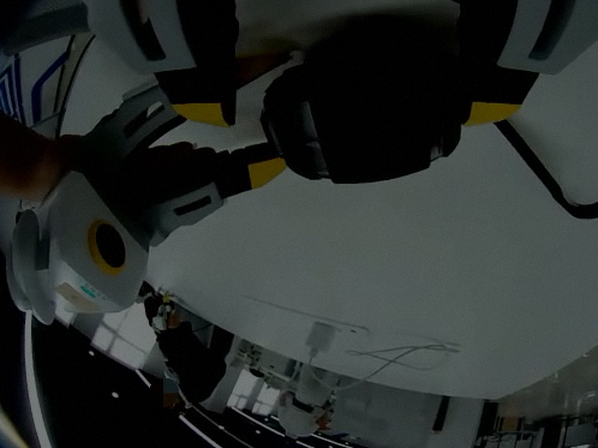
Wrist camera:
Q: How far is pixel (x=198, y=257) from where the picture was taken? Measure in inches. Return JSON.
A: {"answer_in": 20}
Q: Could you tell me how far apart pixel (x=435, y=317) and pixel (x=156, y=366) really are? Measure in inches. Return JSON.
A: {"answer_in": 263}
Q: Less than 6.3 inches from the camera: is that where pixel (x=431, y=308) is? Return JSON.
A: {"answer": false}
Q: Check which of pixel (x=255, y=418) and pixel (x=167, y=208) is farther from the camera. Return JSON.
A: {"answer": "pixel (x=255, y=418)"}
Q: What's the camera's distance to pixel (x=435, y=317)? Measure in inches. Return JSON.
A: {"answer_in": 12}
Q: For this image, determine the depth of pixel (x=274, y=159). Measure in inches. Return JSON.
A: {"answer_in": 6}
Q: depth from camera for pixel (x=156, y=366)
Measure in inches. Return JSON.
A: {"answer_in": 187}
